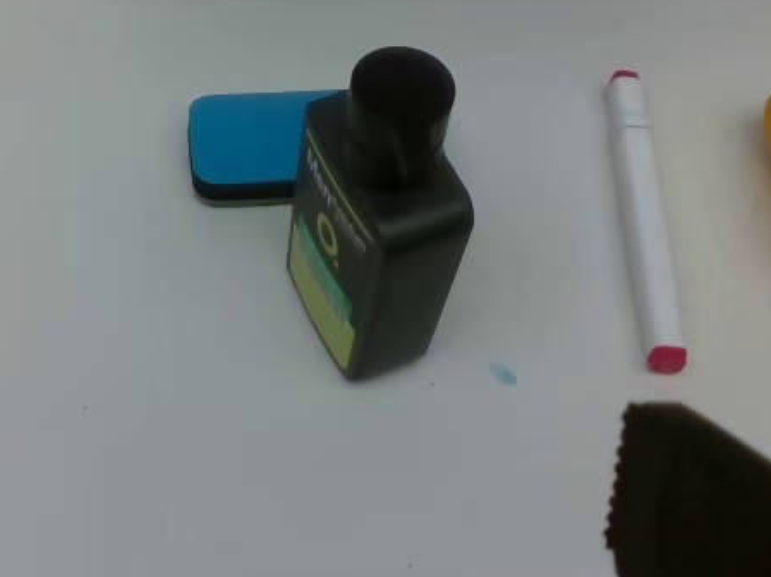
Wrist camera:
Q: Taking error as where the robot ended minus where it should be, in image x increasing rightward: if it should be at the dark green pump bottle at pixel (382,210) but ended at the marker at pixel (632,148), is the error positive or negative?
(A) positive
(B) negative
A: A
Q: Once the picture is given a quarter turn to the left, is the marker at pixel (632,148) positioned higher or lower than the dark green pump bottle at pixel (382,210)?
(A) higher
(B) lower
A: A
